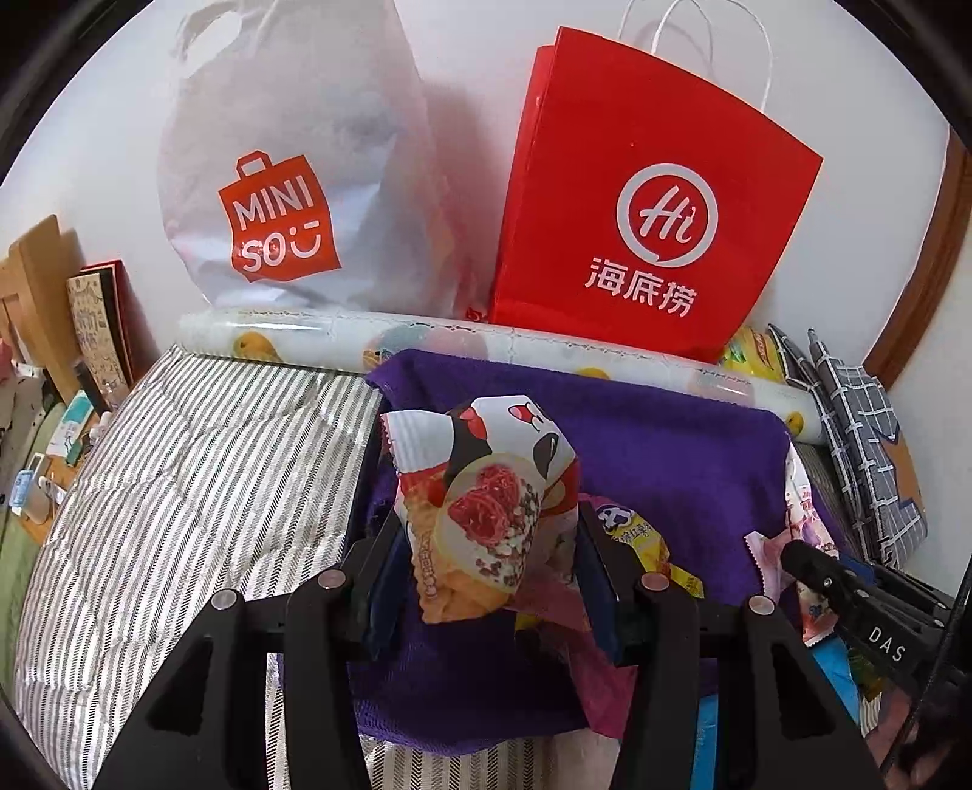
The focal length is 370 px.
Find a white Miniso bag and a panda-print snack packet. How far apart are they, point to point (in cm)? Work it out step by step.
White Miniso bag: at (293, 181), depth ~ 17.9 cm
Panda-print snack packet: at (486, 511), depth ~ 9.0 cm
Difference across the image ~ 21.3 cm
Depth difference = 17.9 - 9.0 = 8.9 cm
Distance = sqrt(difference across the image**2 + depth difference**2) = sqrt(21.3**2 + 8.9**2) = 23.1 cm
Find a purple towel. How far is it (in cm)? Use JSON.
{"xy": [681, 460], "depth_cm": 25.5}
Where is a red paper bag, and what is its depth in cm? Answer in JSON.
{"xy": [649, 200], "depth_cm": 22.1}
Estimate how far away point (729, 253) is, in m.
0.24
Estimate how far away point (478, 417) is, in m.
0.10
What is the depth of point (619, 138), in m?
0.19
